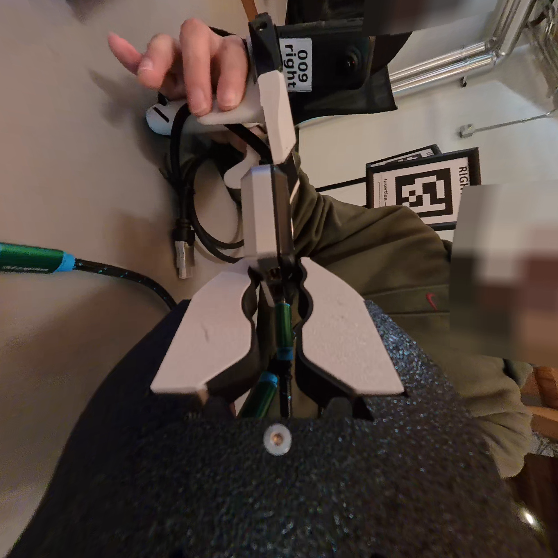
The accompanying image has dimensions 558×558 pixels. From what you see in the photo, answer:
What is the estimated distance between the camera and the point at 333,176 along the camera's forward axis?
10.774 ft

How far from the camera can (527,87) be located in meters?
2.79

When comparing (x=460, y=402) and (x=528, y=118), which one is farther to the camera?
(x=528, y=118)

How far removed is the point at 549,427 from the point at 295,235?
4272 millimetres

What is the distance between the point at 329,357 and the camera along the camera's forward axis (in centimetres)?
7.1

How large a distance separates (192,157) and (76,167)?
0.12 meters

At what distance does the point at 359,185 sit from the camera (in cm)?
292.1

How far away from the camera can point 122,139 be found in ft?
0.61

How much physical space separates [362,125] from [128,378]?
4141 mm

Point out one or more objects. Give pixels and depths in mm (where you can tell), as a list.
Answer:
- switch (259, 211): 89 mm
- loose green HDMI plug (30, 259): 118 mm
- coiled black cable (184, 217)

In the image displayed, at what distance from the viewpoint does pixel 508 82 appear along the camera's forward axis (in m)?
2.88

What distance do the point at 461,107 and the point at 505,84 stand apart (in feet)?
1.69

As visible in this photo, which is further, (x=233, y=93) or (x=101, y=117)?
(x=101, y=117)

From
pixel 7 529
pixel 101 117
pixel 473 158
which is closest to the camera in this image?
pixel 7 529

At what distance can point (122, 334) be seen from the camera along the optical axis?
0.18 m

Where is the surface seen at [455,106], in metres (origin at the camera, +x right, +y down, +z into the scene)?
(2.279, -2.234, 3.027)

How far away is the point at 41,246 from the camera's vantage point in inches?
5.33

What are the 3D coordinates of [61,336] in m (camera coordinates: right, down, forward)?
(-0.132, 0.035, 0.142)
